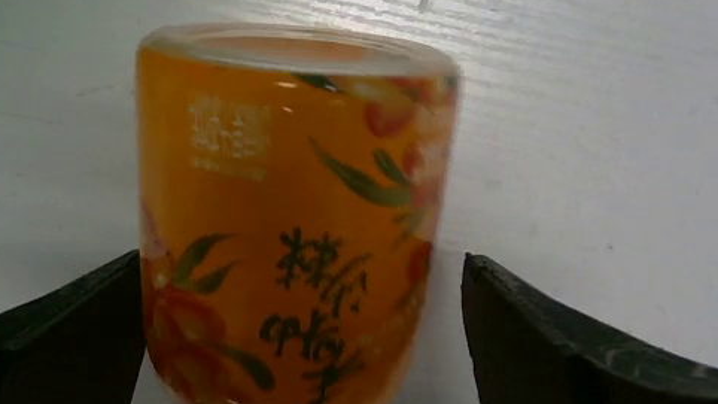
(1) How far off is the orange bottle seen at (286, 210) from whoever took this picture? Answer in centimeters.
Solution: 9.8 cm
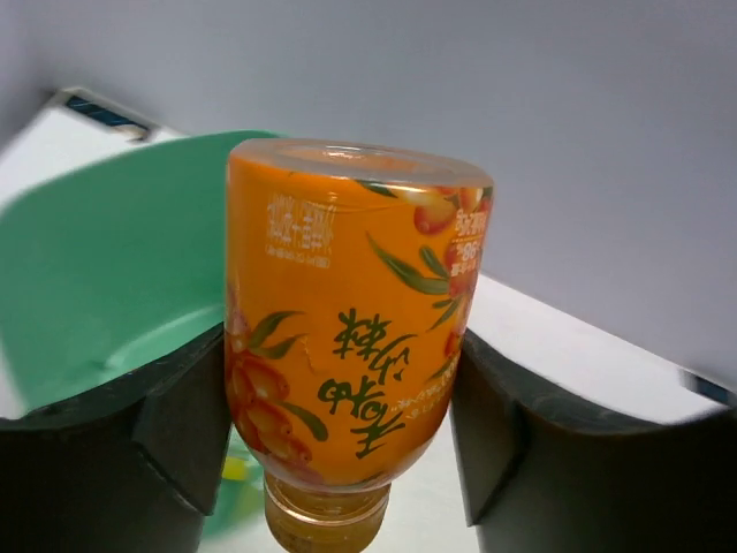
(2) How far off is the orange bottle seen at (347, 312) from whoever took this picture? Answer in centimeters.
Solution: 9.2 cm
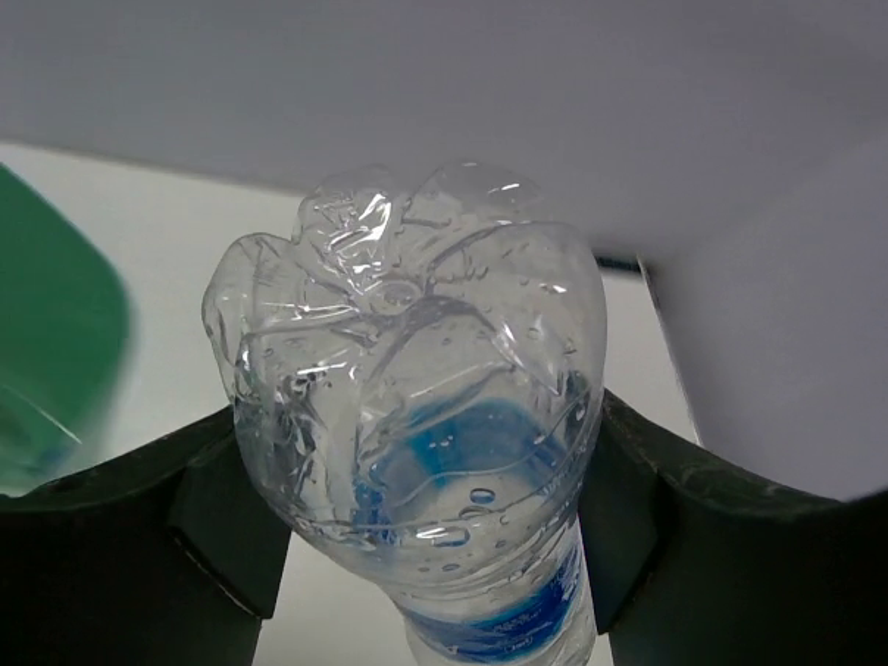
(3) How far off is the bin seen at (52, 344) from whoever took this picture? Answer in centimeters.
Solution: 31.9 cm
